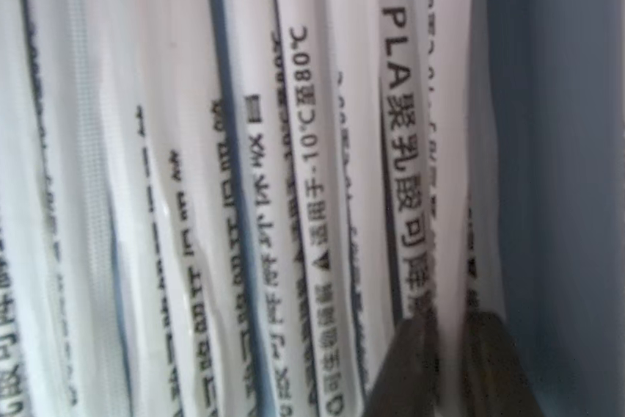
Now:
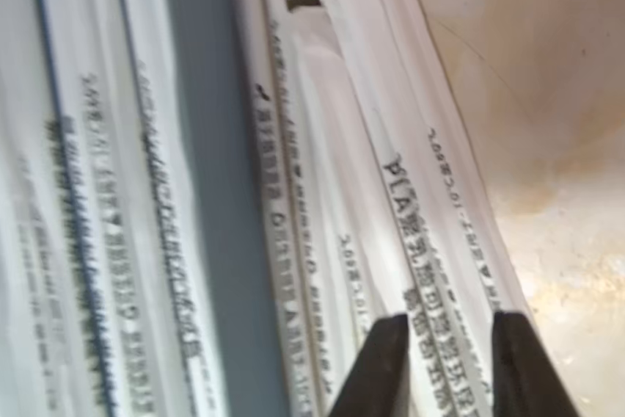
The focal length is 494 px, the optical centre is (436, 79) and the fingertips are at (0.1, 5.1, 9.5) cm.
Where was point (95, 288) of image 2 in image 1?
[278, 364]
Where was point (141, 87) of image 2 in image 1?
[386, 52]
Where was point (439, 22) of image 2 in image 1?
out of view
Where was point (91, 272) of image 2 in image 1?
[274, 340]
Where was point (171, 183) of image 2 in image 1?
[432, 200]
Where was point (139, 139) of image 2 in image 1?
[377, 136]
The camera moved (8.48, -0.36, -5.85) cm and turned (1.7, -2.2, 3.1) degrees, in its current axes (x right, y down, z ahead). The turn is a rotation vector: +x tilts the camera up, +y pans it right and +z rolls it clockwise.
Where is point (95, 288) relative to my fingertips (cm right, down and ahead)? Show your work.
Same point in image 1: (278, 364)
Lens distortion: small
Without the rotation = (278, 364) rotated by (-1.7, 2.2, -3.1) degrees = (312, 388)
Disparity in x = 312 − 95 = 217 px
Pixels from centre = 312 − 436 = -124 px
Depth = (focal length × move right − pixels from centre × move ahead) ÷ disparity = (494 × 8.48 − (-124) × (-5.85)) ÷ 217 = (4189.12 − 725.4) ÷ 217 = 3463.72 ÷ 217 = 16.0 cm
Right of the camera ≈ -11.1 cm
Down from the camera ≈ 6.3 cm
From the fingertips = (right, down, depth) − fingertips = (-11.1, 6.3, 16.0) − (0.1, 5.1, 9.5) = (-11.2, 1.2, 6.5) cm
Is that point where the fingertips would close? no
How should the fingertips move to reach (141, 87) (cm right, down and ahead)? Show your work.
Same point in image 1: (386, 52)
Lens distortion: small
Without the rotation = (386, 52) rotated by (-1.7, 2.2, -3.1) degrees = (404, 69)
Disparity in x = 404 − 141 = 263 px
Pixels from centre = 404 − 436 = -32 px
Depth = (focal length × move right − pixels from centre × move ahead) ÷ disparity = (494 × 8.48 − (-32) × (-5.85)) ÷ 263 = (4189.12 − 187.2) ÷ 263 = 4001.92 ÷ 263 = 15.2 cm
Right of the camera = (x − centre x) × depth ÷ focal length = (141 − 436) × 15.2 ÷ 494 = -9.1 cm
Down from the camera = (y − centre y) × depth ÷ focal length = (87 − 79) × 15.2 ÷ 494 = 0.2 cm
From the fingertips = (right, down, depth) − fingertips = (-9.1, 0.2, 15.2) − (0.1, 5.1, 9.5) = (-9.2, -4.9, 5.7) cm
Is that point where the fingertips would close? no
